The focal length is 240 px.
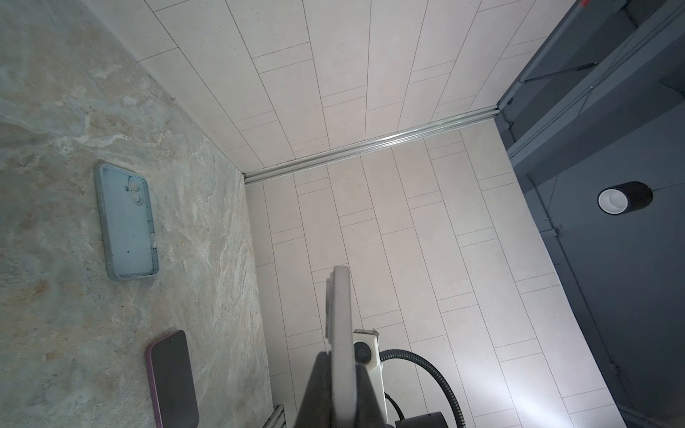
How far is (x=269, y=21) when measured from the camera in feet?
1.513

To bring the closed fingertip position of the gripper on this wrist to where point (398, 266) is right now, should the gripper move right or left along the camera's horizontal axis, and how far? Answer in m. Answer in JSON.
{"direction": "right", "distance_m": 0.227}

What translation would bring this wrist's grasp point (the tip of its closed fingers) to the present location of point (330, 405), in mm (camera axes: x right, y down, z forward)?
(1, -5, -28)

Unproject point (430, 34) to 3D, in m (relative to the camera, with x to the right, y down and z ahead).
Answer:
(0.228, -0.416, 0.546)

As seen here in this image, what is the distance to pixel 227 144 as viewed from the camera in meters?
0.737

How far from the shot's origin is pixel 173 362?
36.1cm

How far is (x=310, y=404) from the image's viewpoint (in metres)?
0.066

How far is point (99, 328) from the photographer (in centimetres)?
27.8

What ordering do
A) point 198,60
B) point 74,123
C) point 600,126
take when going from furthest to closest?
point 600,126 → point 198,60 → point 74,123

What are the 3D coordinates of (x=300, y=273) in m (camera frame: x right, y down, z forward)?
(-0.103, 0.145, 0.829)

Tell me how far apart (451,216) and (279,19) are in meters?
0.706

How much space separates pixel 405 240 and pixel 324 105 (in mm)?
475

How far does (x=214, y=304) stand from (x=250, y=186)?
50.7 centimetres

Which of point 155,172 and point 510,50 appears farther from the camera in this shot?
point 510,50

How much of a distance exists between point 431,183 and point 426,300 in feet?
1.237

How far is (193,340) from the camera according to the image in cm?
42.7

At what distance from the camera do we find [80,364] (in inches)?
9.85

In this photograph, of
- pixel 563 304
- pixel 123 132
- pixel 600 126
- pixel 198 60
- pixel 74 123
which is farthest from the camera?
pixel 600 126

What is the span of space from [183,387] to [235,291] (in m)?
0.262

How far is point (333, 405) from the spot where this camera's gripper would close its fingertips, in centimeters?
3.0

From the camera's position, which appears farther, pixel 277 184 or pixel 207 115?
pixel 277 184

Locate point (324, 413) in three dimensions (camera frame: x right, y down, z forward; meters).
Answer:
(-0.002, 0.046, 0.063)

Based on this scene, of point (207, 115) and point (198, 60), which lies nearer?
point (198, 60)

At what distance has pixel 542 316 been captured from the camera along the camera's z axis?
2.376 feet

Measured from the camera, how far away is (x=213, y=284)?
52.6 centimetres

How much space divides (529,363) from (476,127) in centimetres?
73.5

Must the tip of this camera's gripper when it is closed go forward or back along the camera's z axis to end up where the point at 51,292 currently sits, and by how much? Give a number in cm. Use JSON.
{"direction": "forward", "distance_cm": 14.7}
